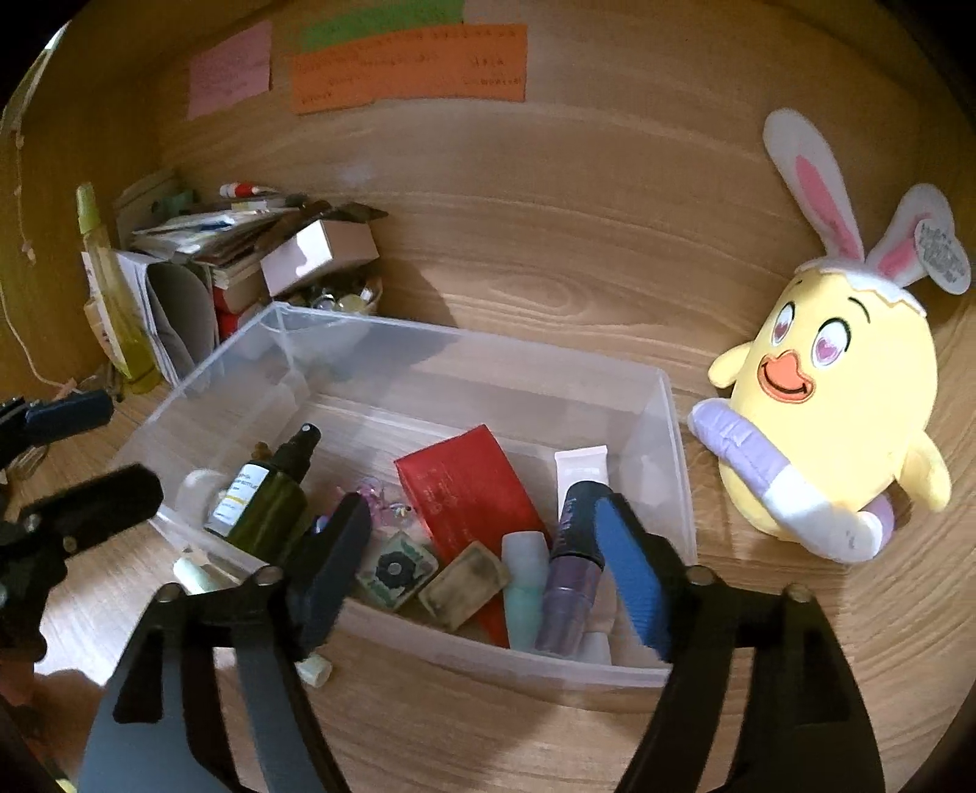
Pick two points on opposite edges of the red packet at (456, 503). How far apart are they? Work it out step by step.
True size ≈ 5.4 cm
Edges: (422, 522), (515, 473)
Size in pixels = √((515 - 422)² + (522 - 473)²) = 105 px
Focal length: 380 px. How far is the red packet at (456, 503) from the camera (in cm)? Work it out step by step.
Depth = focal length × true size / size in pixels = 380 × 5.4 / 105 = 19.5 cm
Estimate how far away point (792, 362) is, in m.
0.151
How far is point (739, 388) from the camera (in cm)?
19.9
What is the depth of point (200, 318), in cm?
24.1
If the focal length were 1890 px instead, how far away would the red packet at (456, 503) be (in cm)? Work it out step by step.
Depth = focal length × true size / size in pixels = 1890 × 5.4 / 105 = 97.2 cm
